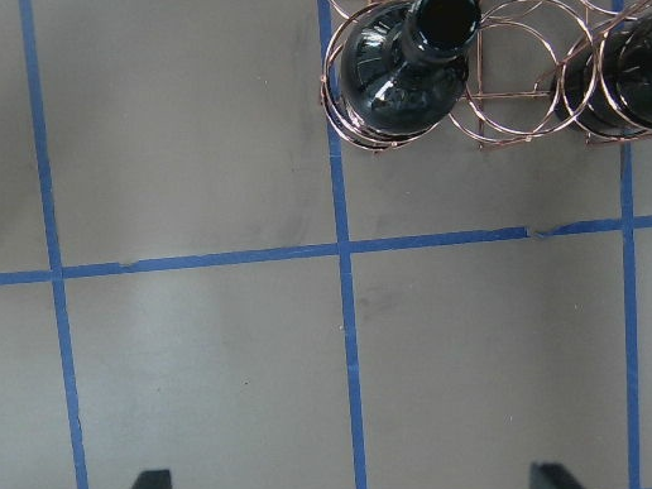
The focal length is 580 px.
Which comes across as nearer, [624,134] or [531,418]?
[624,134]

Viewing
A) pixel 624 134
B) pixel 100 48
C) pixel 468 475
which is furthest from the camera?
pixel 468 475

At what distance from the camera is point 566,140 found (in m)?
0.487

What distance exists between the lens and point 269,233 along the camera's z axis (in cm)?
48.9

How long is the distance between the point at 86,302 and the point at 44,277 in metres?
0.041

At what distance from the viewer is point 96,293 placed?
490 millimetres

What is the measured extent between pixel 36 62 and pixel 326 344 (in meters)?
0.335

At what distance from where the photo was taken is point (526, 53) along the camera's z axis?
480 millimetres

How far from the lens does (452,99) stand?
1.049ft

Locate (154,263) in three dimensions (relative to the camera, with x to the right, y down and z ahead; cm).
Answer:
(-14.5, 1.6, 48.9)

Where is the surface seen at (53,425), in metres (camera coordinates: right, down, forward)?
(-0.237, 0.158, 0.498)

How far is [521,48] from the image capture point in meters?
0.480

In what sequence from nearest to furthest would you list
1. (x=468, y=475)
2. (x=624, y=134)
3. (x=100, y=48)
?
(x=624, y=134) → (x=100, y=48) → (x=468, y=475)

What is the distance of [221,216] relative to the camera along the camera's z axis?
0.487 metres

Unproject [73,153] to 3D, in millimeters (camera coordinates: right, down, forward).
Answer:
(-209, -76, 481)

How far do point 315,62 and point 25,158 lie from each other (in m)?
0.253

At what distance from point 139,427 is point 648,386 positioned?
1.444 ft

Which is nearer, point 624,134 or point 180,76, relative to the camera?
point 624,134

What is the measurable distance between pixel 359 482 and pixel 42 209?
0.358m

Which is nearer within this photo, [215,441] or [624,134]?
[624,134]

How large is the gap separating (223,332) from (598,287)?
0.319m

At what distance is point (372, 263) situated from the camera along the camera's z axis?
0.492m

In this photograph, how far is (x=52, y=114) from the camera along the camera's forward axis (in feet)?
1.568
